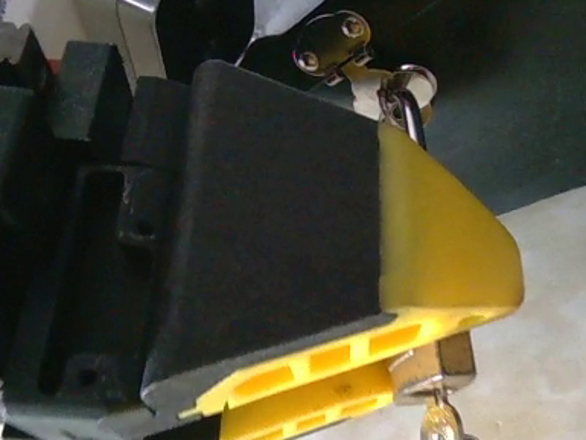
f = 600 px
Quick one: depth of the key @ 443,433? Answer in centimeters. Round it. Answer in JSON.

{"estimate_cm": 11}

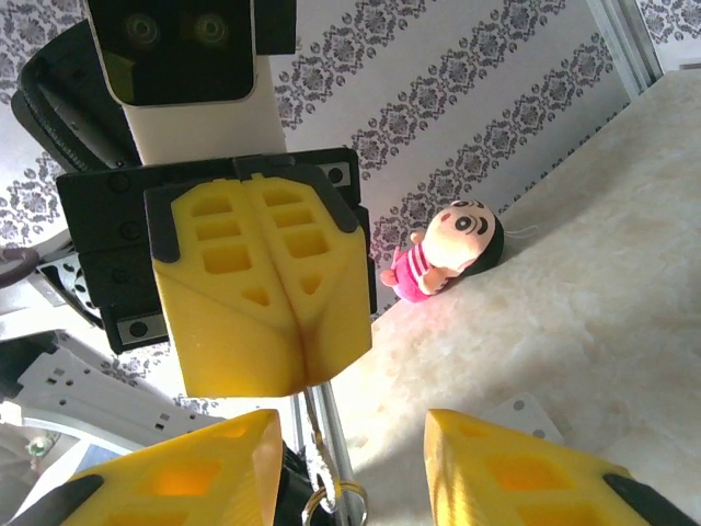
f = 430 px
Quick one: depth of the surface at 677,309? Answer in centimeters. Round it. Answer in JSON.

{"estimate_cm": 38}

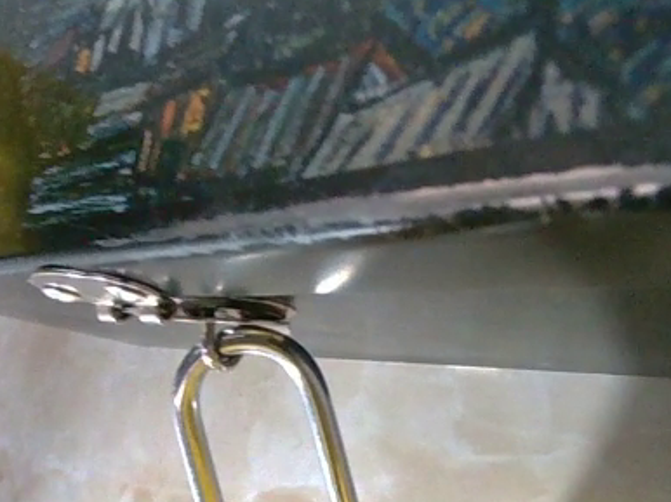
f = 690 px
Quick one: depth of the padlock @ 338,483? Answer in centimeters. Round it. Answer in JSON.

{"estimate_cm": 10}

